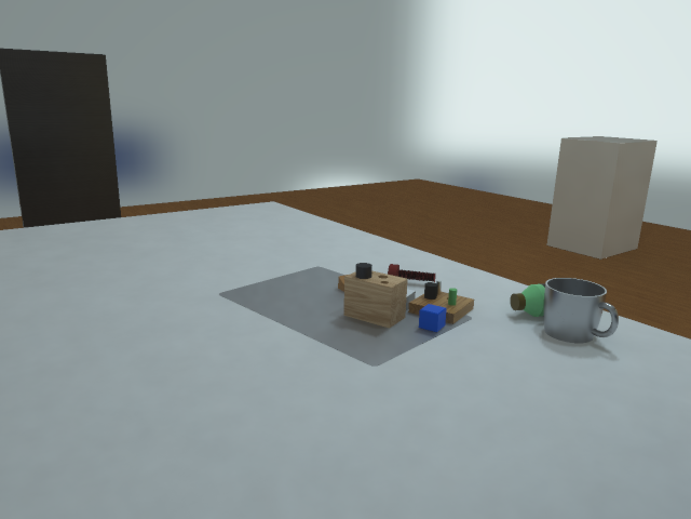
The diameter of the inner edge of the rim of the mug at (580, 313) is 8.7 centimetres.
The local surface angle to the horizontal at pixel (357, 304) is 90 degrees.
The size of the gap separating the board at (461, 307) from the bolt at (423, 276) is 6.3 centimetres.
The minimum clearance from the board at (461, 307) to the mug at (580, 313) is 12.5 centimetres.
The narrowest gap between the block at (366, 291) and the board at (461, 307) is 2.5 centimetres.
